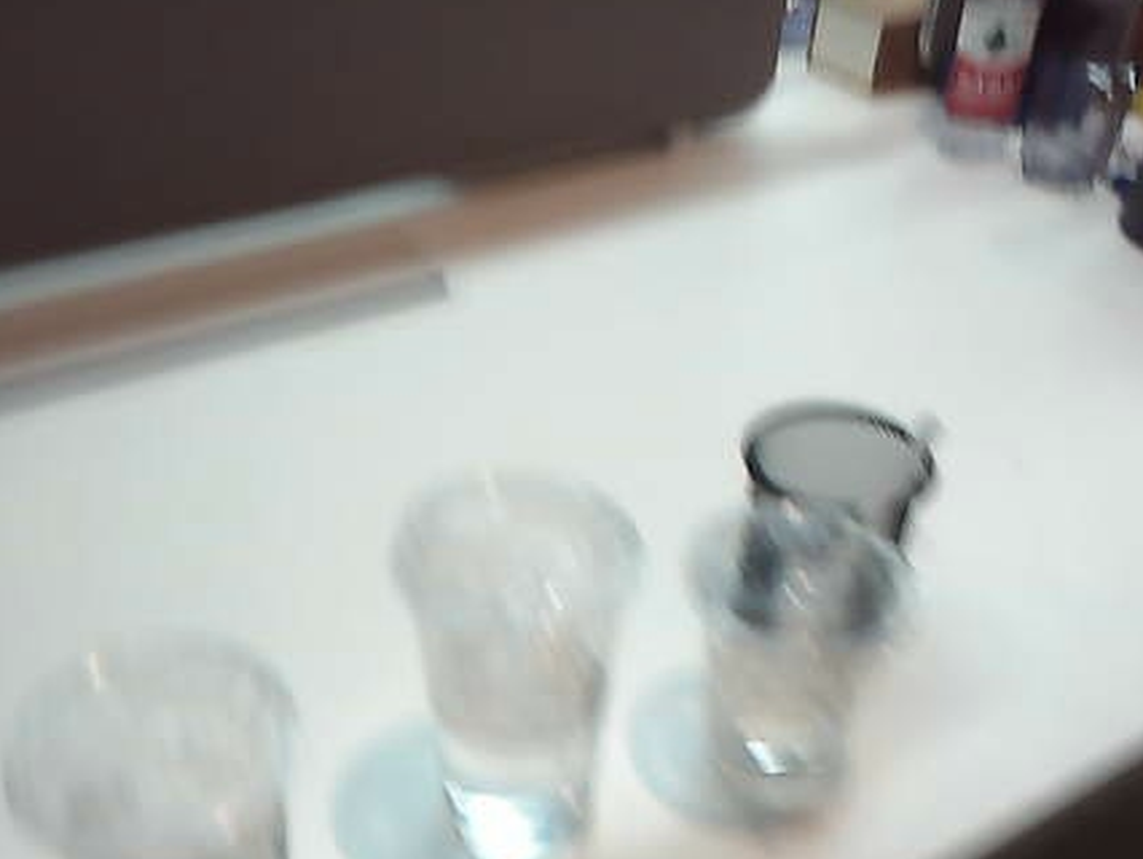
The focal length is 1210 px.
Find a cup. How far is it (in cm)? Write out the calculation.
Pixel: (146, 752)
Edges: (36, 838), (285, 838)
Apparent size = 285 − 36 = 249 px
True size ≈ 8.3 cm
Depth = focal length × true size / apparent size = 1210 × 8.3 / 249 = 40.3 cm
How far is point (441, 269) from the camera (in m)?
0.958
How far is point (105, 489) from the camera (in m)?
0.730
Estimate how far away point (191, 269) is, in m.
0.947
